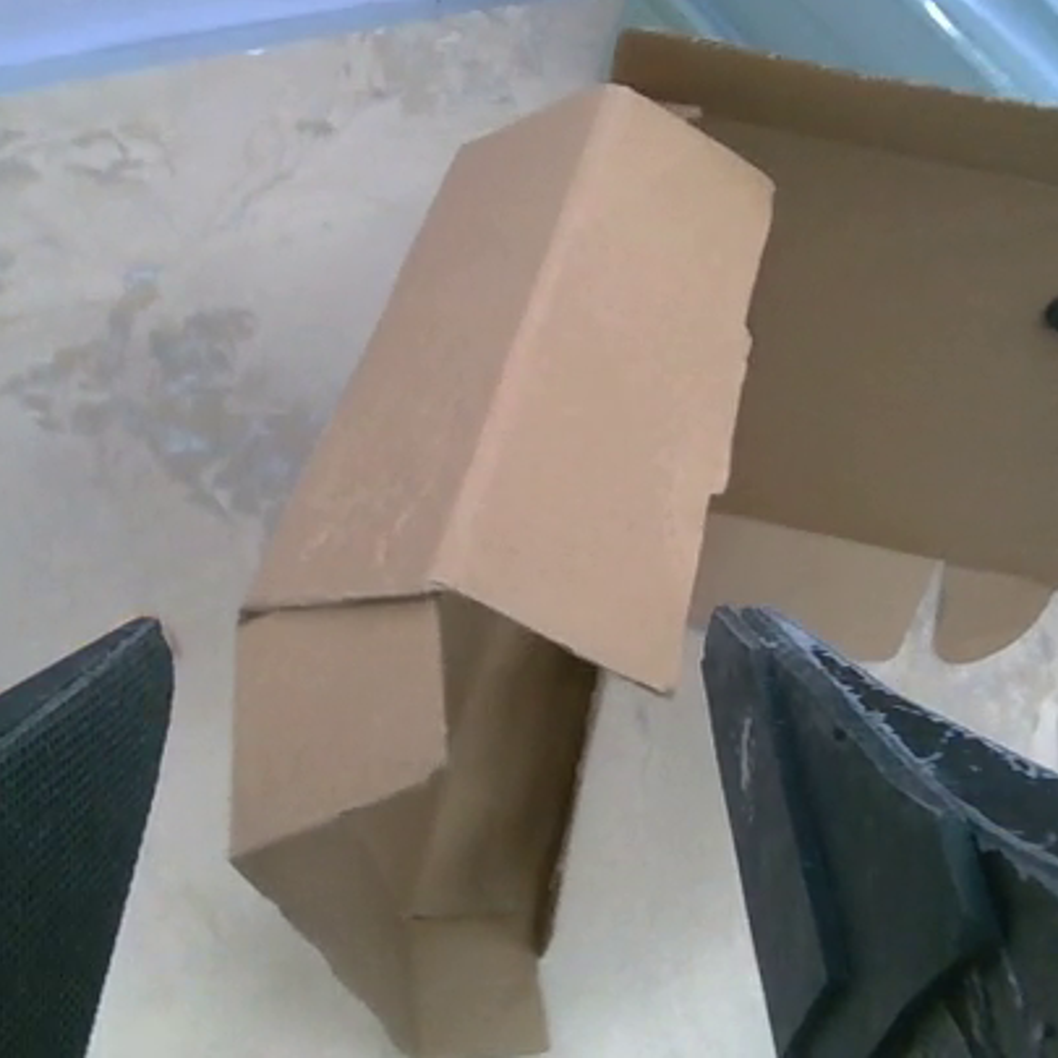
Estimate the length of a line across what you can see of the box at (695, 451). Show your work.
True size ~ 30.1 cm
Edge pixels: (313, 938), (974, 98)
Size in pixels = sqrt((974 - 313)**2 + (938 - 98)**2) = 1069 px
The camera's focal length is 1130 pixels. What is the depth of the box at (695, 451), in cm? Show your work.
Depth = focal length * true size / size in pixels = 1130 * 30.1 / 1069 = 31.8 cm
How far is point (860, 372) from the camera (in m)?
0.458
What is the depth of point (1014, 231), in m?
0.376
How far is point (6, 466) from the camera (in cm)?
51.5
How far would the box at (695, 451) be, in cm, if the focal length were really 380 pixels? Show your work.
Depth = focal length * true size / size in pixels = 380 * 30.1 / 1069 = 10.7 cm
